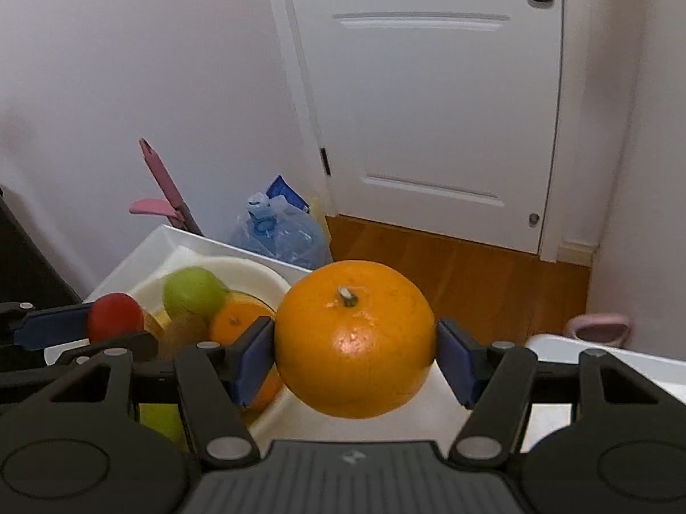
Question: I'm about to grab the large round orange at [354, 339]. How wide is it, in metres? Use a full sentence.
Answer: The true width of the large round orange at [354, 339] is 0.048 m.

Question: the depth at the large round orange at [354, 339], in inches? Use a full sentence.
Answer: From the viewpoint of this photo, the large round orange at [354, 339] is 4.5 in away.

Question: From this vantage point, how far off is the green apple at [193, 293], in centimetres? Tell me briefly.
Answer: The depth of the green apple at [193, 293] is 32.6 cm.

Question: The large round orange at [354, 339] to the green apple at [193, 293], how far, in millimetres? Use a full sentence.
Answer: The Euclidean distance from the large round orange at [354, 339] to the green apple at [193, 293] measures 250 mm.

